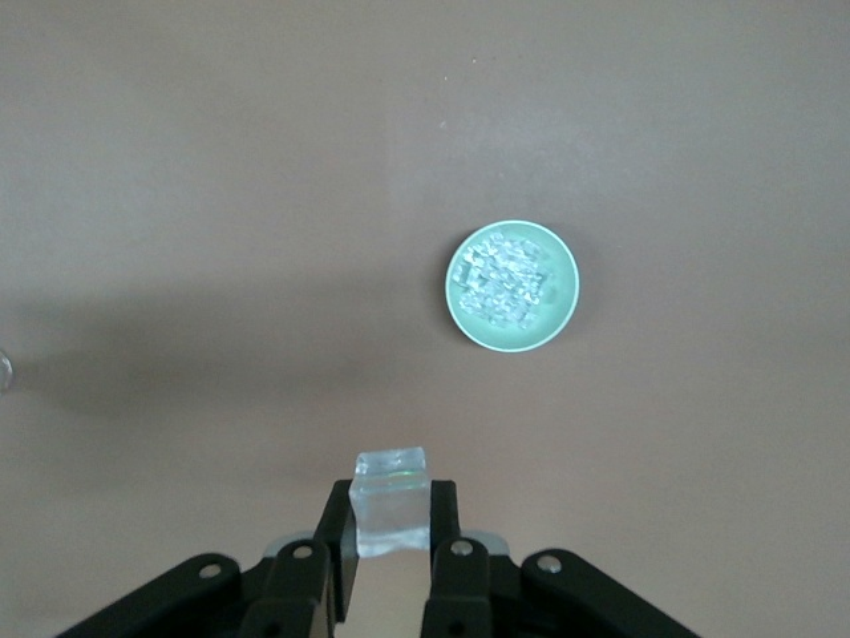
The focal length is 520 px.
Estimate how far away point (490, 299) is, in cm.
55.2
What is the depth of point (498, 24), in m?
0.517
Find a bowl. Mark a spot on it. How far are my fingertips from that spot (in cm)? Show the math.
Where the fingertips would meet: at (394, 508), depth ~ 16.4 cm
Bowl: at (511, 286), depth ~ 54.7 cm
Ahead = object depth - fingertip depth = 54.7 - 16.4 = 38.3 cm
Right of the fingertips ~ 10.0 cm
Down from the fingertips ~ -9.7 cm
Distance = sqrt(ahead**2 + right**2 + down**2) = sqrt(38.3**2 + 10.0**2 + (-9.7)**2) = 40.8 cm
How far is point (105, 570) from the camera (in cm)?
66.1
